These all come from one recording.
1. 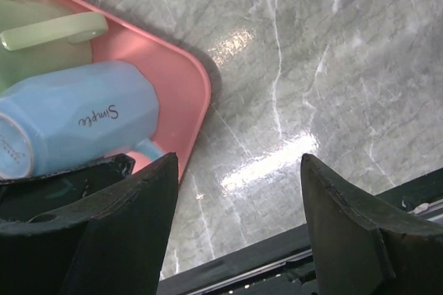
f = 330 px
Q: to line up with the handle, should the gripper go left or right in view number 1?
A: left
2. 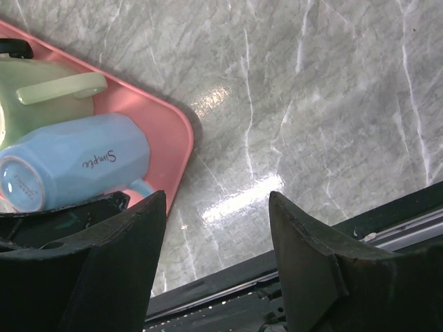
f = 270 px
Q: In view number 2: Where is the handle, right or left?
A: left
